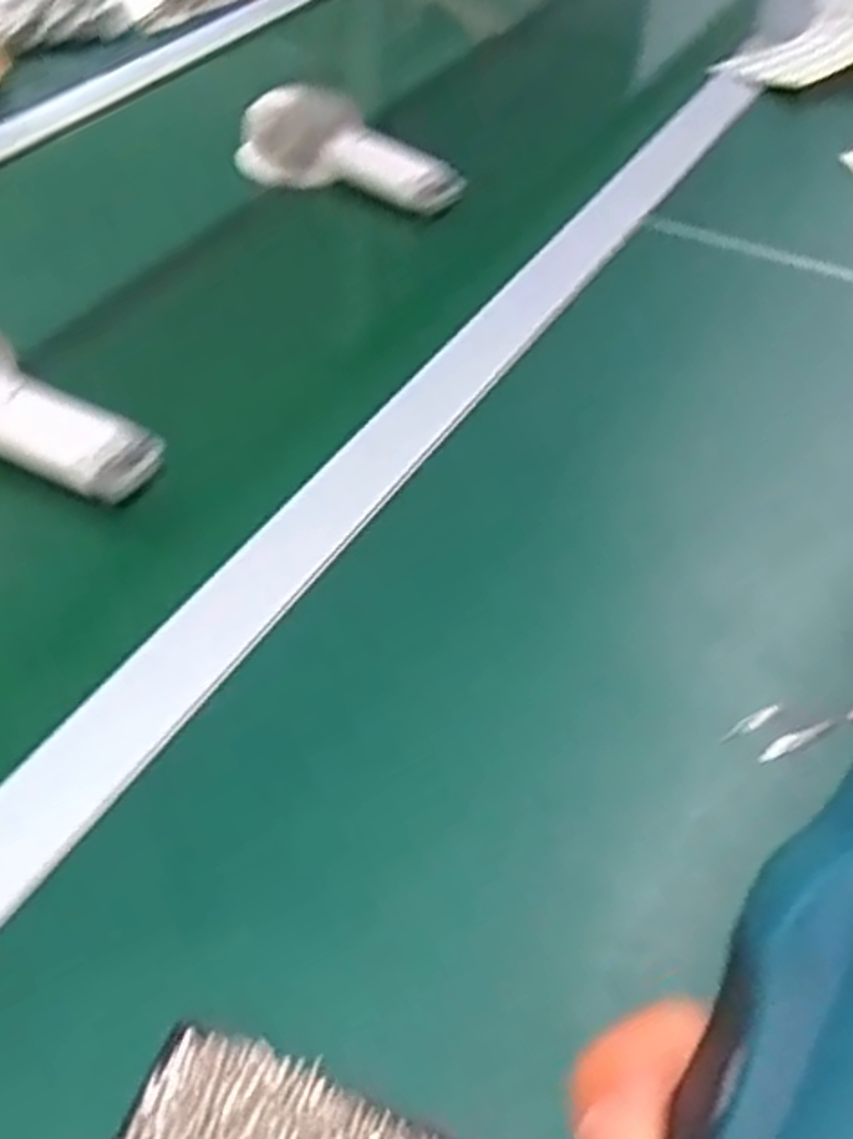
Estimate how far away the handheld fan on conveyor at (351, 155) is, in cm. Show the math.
Opposite edges: (241, 137), (465, 179)
True size ≈ 16.9 cm
Size in pixels = sqrt((465 - 241)^2 + (179 - 137)^2) = 228 px
Focal length ≈ 1150 px
Depth = focal length * true size / size in pixels = 1150 * 16.9 / 228 = 85.2 cm
